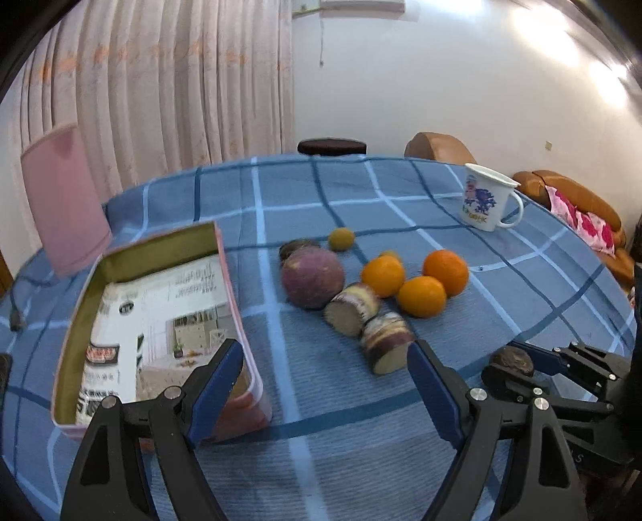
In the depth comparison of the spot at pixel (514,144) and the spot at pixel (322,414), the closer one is the spot at pixel (322,414).
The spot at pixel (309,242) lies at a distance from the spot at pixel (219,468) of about 21.1 centimeters.
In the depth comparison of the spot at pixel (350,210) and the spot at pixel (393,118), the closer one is the spot at pixel (350,210).
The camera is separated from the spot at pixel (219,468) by 10.0 centimeters.
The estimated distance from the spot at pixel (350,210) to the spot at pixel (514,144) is 281.2 centimeters.
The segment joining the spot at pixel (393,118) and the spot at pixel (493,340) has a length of 255.9 centimeters.
